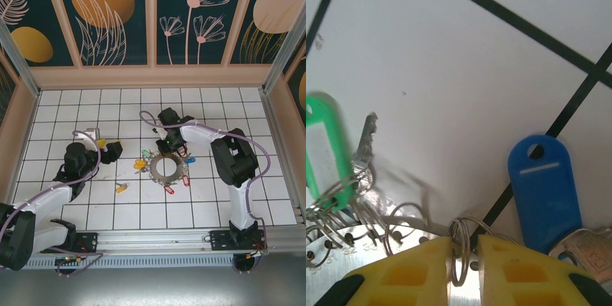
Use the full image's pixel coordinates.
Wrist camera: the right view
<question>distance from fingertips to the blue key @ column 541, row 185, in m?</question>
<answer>0.037</answer>
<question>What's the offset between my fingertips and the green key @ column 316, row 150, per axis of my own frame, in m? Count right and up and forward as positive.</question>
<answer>(-0.063, +0.027, +0.028)</answer>
